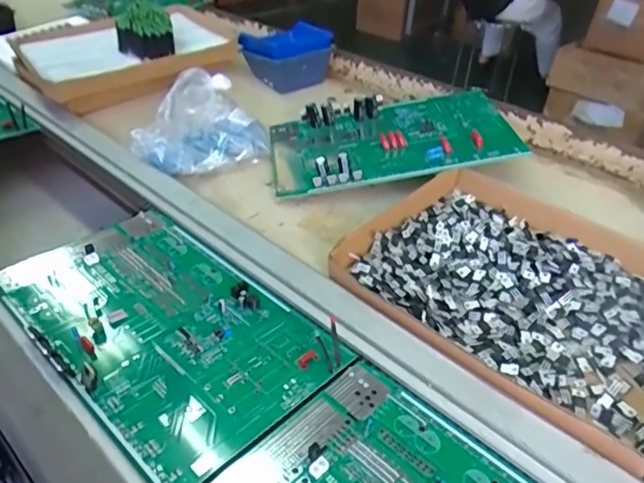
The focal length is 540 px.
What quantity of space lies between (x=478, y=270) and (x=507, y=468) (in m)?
0.197

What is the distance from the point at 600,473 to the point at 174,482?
0.290 meters

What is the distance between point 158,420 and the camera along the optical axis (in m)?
0.395

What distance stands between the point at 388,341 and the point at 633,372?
0.664ft

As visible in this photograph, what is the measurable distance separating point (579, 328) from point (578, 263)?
0.282ft

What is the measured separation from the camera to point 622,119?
247.2 cm

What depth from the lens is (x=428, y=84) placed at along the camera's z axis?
32.86 inches

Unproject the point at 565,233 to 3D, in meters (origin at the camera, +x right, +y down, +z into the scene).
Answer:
(0.269, -0.009, 0.593)

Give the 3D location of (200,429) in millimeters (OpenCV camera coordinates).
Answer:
(-89, 137, 391)

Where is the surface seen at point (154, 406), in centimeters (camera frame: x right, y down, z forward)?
(-12.7, 12.5, 40.7)

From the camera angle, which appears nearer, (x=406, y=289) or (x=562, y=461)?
(x=562, y=461)

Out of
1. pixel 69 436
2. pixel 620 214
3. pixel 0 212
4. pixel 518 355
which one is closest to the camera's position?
pixel 69 436

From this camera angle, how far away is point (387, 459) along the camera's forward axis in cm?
38.3

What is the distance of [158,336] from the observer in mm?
469

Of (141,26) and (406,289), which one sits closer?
(406,289)

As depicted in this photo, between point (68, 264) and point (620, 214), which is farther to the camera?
point (620, 214)

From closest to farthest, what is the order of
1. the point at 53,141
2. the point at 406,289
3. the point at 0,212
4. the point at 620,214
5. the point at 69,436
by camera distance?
the point at 69,436 < the point at 406,289 < the point at 620,214 < the point at 53,141 < the point at 0,212

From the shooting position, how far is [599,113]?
2500 millimetres

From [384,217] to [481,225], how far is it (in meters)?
0.103

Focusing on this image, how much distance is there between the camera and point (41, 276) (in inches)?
22.51

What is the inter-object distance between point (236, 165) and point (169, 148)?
0.087m

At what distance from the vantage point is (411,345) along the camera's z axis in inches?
18.15

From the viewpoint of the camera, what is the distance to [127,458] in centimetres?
37.0
